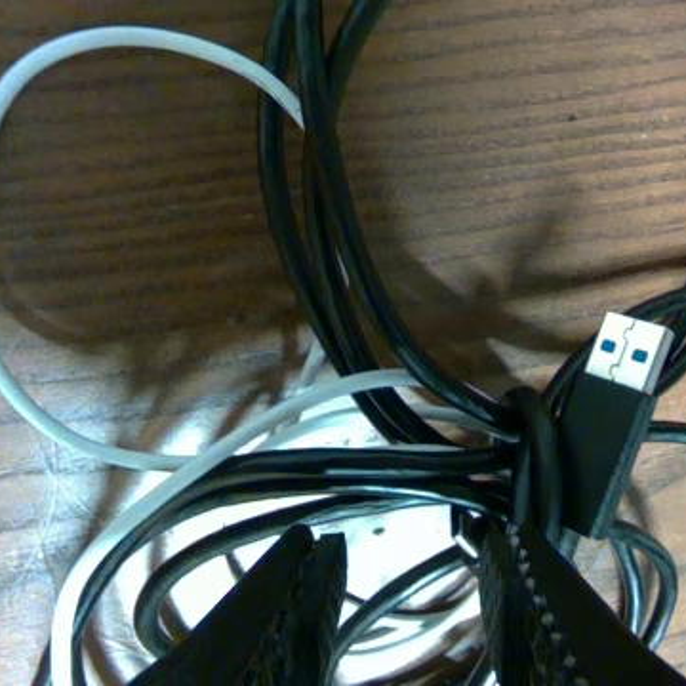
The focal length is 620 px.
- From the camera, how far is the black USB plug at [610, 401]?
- 11.1 cm
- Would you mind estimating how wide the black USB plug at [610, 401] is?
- 1.5 cm
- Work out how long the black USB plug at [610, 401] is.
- 3.9 cm
